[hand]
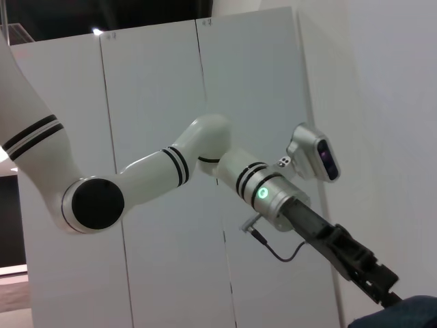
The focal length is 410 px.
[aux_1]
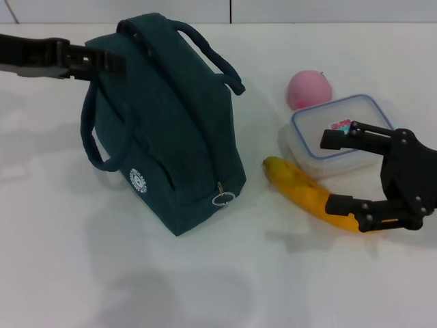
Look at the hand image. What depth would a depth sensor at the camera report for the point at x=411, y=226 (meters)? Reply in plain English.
0.93 metres from the camera.
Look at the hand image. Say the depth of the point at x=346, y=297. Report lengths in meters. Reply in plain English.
Around 1.45 metres.
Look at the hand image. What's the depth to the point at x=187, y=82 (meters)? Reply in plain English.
It's 1.62 metres away.
